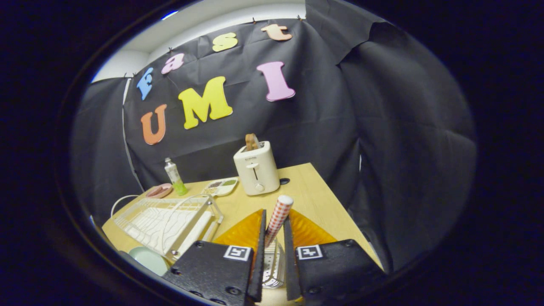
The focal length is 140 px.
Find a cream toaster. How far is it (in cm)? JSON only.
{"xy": [253, 162], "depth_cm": 41.1}
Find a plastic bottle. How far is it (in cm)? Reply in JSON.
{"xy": [171, 168], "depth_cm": 49.2}
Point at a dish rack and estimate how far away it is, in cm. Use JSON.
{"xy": [185, 228], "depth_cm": 18.0}
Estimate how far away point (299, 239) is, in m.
0.08
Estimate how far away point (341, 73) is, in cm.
61.4
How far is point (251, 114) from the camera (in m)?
0.71
